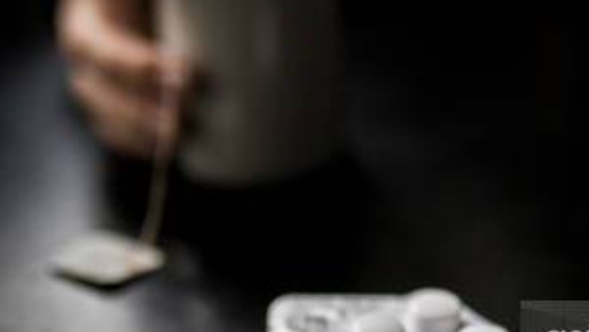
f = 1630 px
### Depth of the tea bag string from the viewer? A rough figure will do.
about 51 centimetres

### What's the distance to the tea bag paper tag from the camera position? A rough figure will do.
about 48 centimetres

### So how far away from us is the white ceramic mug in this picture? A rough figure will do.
about 49 centimetres

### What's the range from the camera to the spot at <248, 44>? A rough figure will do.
about 49 centimetres

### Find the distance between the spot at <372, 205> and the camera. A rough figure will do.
about 52 centimetres

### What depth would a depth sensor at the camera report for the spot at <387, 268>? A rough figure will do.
about 48 centimetres

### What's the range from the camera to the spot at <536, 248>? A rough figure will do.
about 49 centimetres

